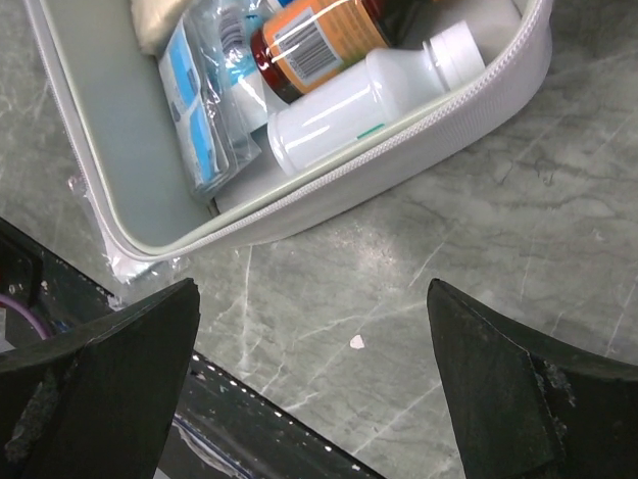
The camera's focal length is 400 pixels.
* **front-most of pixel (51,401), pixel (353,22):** pixel (51,401)
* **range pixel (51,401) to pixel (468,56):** 17.2 cm
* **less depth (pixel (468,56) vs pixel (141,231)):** pixel (468,56)
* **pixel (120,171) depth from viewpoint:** 22.5 cm
